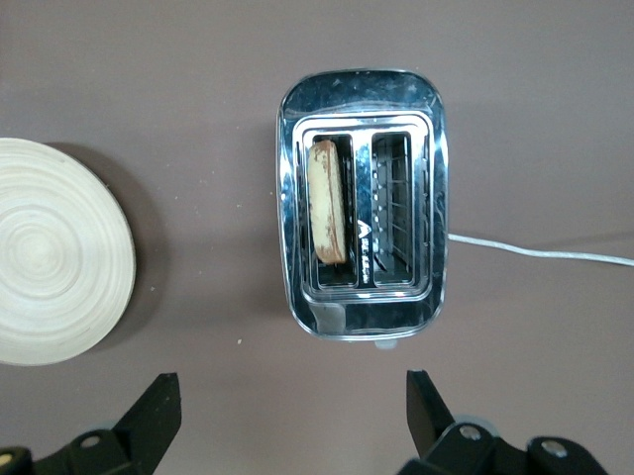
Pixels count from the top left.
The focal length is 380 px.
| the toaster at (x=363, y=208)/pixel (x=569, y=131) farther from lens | pixel (x=569, y=131) |
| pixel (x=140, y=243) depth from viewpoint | 0.535 metres |
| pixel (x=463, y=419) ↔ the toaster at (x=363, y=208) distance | 0.410 metres |
